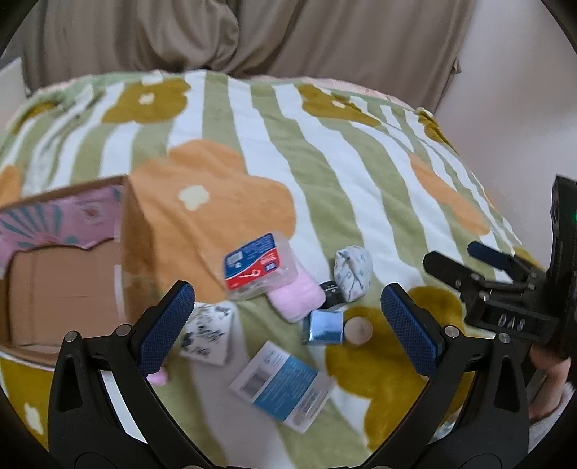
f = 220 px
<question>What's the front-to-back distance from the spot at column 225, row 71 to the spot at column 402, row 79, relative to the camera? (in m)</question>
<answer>0.210m.</answer>
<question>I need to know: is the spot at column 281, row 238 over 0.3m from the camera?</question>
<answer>No.</answer>
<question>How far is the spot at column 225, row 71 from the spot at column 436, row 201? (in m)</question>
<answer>0.762m.</answer>
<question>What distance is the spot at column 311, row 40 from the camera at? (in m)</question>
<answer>0.682m.</answer>
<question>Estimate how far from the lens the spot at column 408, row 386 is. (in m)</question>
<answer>0.171m.</answer>
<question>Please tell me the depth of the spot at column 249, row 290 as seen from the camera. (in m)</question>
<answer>0.218m.</answer>
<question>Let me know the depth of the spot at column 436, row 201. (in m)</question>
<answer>0.371m.</answer>
